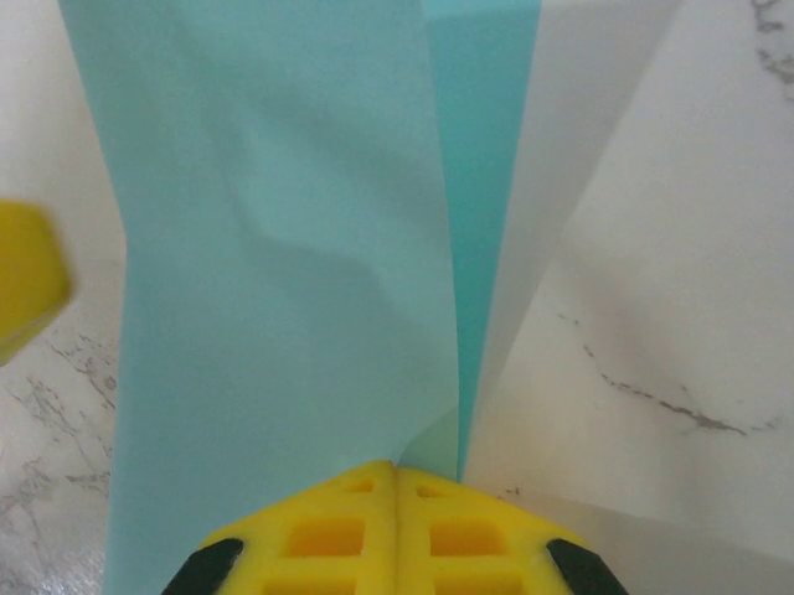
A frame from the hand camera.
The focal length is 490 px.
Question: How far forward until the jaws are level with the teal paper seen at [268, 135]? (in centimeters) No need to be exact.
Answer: 2

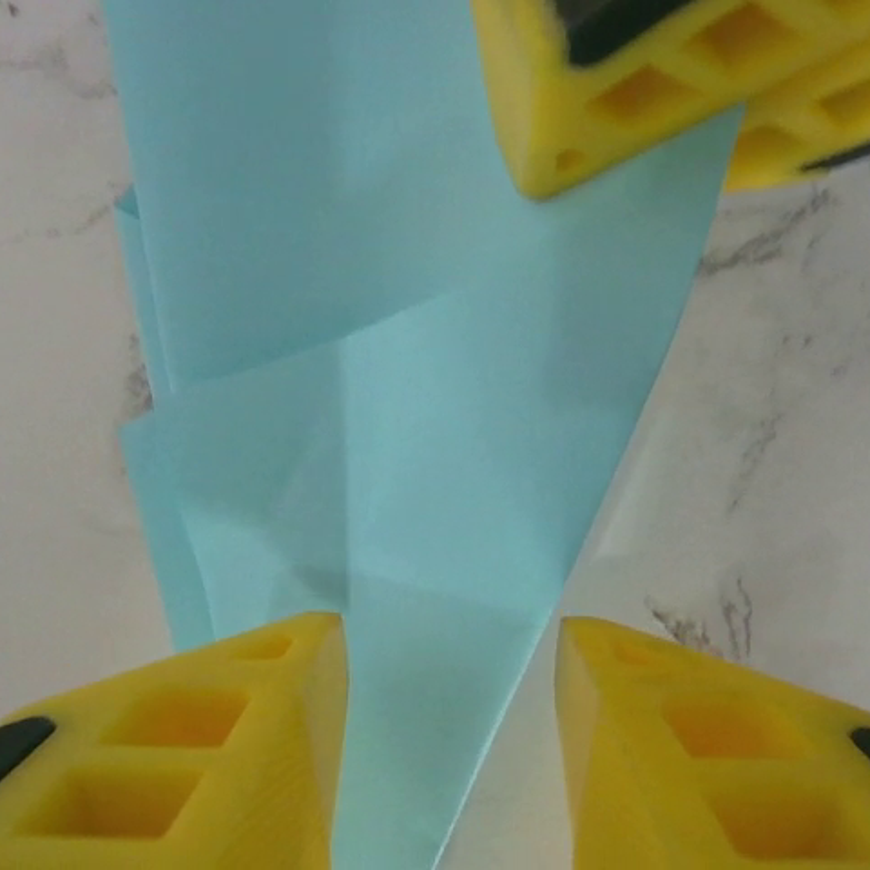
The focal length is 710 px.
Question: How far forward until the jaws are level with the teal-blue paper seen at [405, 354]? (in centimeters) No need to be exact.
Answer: 4

